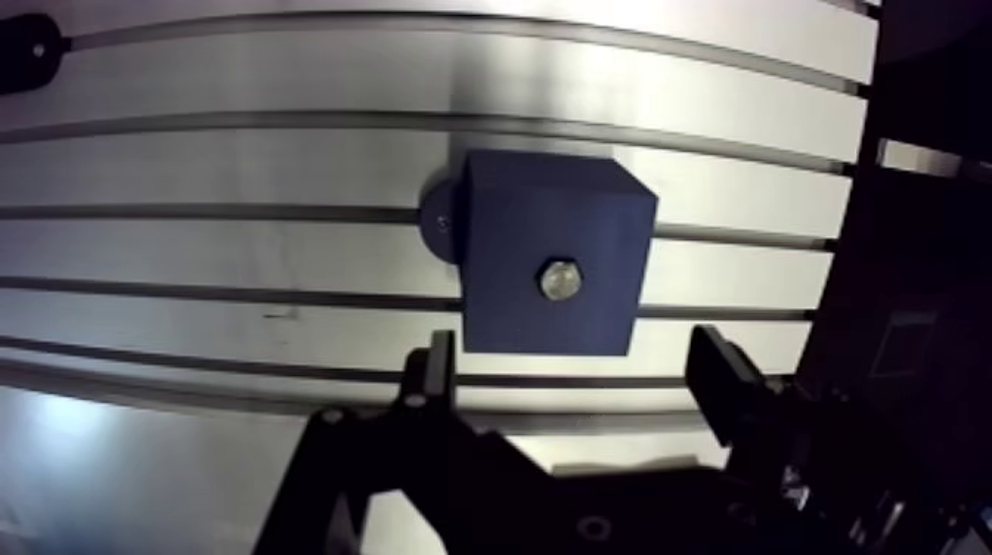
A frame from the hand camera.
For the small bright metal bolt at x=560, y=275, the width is 1.7 cm.
